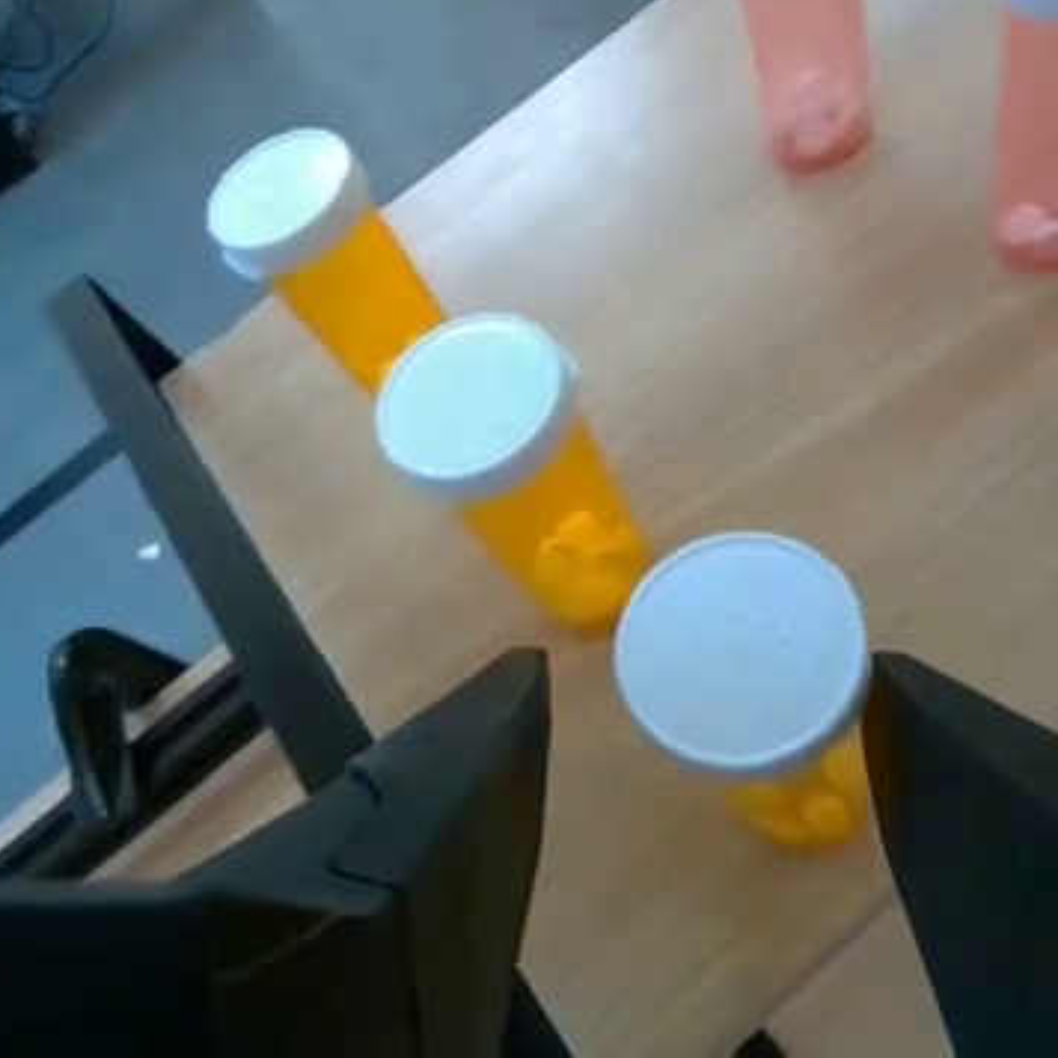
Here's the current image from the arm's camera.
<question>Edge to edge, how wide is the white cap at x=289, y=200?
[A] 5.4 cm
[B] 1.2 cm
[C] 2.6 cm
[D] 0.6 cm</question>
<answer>[C] 2.6 cm</answer>
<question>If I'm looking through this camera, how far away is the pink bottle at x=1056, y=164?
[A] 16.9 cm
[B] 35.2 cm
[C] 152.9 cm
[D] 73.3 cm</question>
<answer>[A] 16.9 cm</answer>
